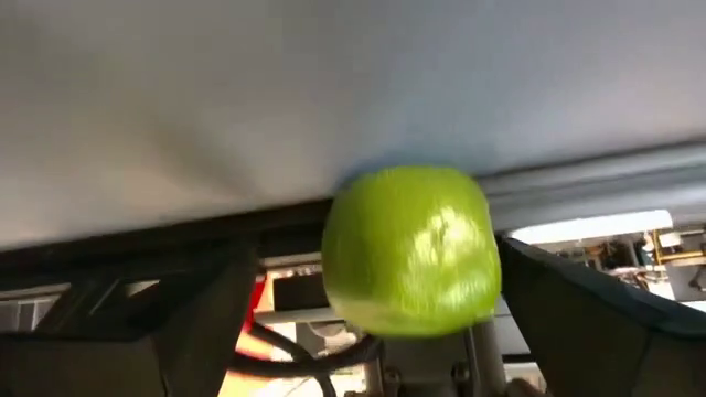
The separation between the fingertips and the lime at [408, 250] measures 2.4cm.
